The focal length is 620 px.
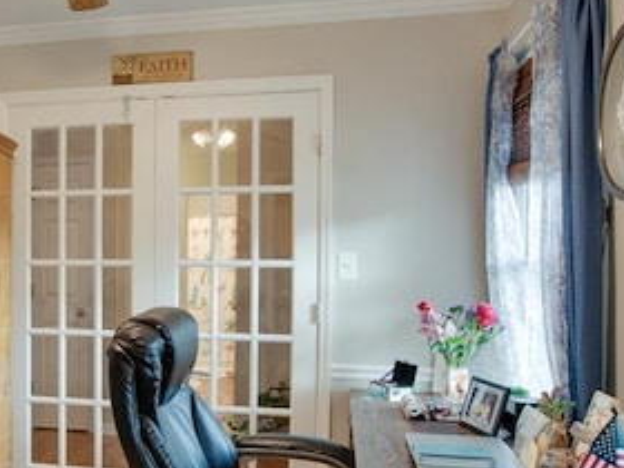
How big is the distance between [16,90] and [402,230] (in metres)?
2.01

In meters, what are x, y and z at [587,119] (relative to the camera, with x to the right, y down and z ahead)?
(0.69, -0.29, 1.88)

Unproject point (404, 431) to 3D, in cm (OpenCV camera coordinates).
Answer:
(27, 61, 199)

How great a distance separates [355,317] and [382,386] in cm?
40

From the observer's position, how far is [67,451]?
9.56 ft

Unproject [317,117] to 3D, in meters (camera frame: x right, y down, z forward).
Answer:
(0.00, -0.53, 3.00)

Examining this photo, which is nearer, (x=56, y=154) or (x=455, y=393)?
(x=455, y=393)

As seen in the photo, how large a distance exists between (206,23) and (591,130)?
180 cm

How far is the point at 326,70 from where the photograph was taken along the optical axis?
9.87 feet

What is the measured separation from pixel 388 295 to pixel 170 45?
156cm

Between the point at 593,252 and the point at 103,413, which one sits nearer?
the point at 593,252

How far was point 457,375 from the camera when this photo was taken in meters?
2.39

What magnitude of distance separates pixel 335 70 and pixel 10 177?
5.34 ft

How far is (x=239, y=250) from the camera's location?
9.78 feet

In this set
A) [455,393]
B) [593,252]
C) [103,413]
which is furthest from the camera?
[103,413]

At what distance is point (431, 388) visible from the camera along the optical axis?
9.26ft

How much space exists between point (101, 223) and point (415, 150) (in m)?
1.51

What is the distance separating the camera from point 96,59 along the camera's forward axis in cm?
300

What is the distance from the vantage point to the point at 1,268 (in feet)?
8.83

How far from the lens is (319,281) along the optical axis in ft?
9.65

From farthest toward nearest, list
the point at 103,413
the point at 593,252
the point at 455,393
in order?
the point at 103,413 → the point at 455,393 → the point at 593,252

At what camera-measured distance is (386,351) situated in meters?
2.93

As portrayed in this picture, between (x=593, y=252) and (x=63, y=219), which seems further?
(x=63, y=219)
